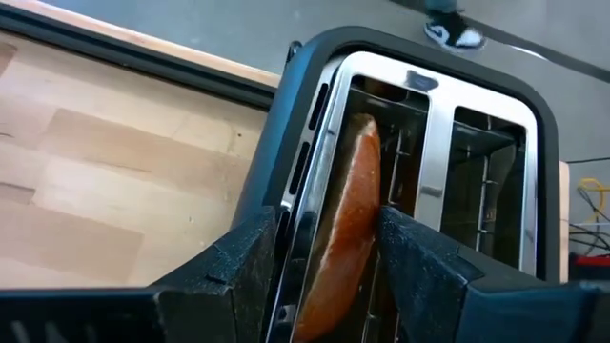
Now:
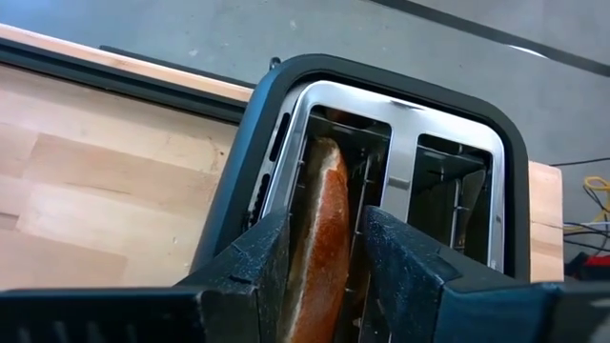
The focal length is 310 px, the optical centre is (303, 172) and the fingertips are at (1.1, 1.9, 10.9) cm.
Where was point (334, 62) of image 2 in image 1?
[372, 34]
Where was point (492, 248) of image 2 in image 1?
[525, 228]
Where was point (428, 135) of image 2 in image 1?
[464, 108]
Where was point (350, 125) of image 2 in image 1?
[386, 98]
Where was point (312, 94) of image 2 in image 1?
[352, 64]
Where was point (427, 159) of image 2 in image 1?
[460, 135]
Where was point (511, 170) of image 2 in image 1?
[542, 145]
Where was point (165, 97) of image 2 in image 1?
[184, 76]
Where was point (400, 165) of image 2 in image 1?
[438, 138]
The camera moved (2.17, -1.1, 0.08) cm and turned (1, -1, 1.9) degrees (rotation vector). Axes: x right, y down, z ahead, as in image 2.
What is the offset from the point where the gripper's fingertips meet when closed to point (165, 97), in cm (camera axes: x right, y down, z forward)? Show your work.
Match in image 1: (184, 76)
Lens distortion: small
With the camera's turn undone = (184, 76) rotated by (-1, 1, -1.9) degrees = (188, 86)
Shift in x = 188 − 165 = 23 px
Pixels from centre = 188 − 303 = -115 px
Depth = (focal length × move right − pixels from centre × move ahead) / shift = (310 × 2.17 − (-115) × 0.08) / 23 = (672.7 − (-9.2)) / 23 = 681.9 / 23 = 29.6 cm
Right of the camera ≈ -13.4 cm
Down from the camera ≈ -7.2 cm
Offset = (right, down, depth) − fingertips = (-13.4, -7.2, 29.6) − (1.1, 1.9, 10.9) = (-14.5, -9.1, 18.7) cm
Is that point where the fingertips would close? no
